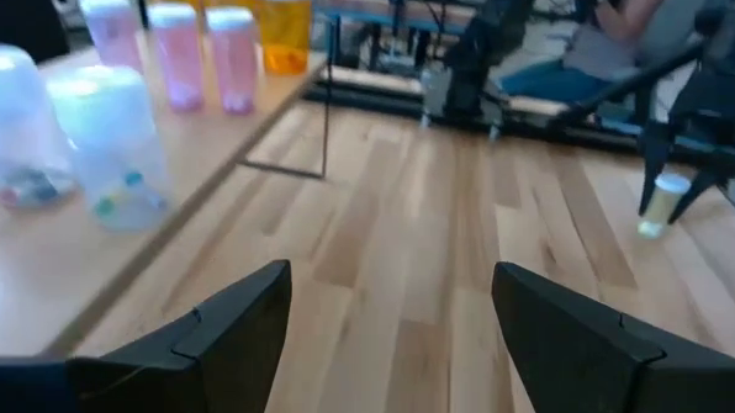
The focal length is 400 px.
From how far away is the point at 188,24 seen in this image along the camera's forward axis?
9.58 inches

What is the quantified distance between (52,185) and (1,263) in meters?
0.04

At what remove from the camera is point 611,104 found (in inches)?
22.54

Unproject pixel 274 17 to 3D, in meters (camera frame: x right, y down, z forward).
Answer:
(-0.075, -0.152, 0.321)

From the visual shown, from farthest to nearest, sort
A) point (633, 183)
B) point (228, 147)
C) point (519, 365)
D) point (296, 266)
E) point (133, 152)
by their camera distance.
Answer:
point (633, 183)
point (296, 266)
point (228, 147)
point (133, 152)
point (519, 365)

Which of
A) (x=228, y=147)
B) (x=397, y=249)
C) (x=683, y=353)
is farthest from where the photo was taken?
(x=397, y=249)

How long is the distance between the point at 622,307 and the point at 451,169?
0.825ft

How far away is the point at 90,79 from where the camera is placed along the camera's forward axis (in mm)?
148

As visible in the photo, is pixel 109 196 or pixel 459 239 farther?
pixel 459 239

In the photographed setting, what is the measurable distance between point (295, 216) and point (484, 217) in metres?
0.21

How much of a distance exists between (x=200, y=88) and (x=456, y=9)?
147.3 centimetres

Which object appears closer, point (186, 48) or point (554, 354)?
point (554, 354)

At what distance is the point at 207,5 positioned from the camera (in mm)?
322

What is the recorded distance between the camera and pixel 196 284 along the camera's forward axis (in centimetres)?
33.4

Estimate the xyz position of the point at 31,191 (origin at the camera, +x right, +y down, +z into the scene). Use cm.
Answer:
(-14.7, -0.6, 17.1)

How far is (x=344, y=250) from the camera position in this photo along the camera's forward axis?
384 millimetres

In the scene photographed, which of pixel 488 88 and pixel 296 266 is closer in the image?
pixel 296 266

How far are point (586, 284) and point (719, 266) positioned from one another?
165 millimetres

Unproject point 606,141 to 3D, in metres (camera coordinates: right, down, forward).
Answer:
(0.364, -0.100, 0.610)

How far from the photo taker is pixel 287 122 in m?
0.60

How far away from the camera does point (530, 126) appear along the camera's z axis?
621mm

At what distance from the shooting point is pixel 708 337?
34.0cm

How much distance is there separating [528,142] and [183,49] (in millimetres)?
519
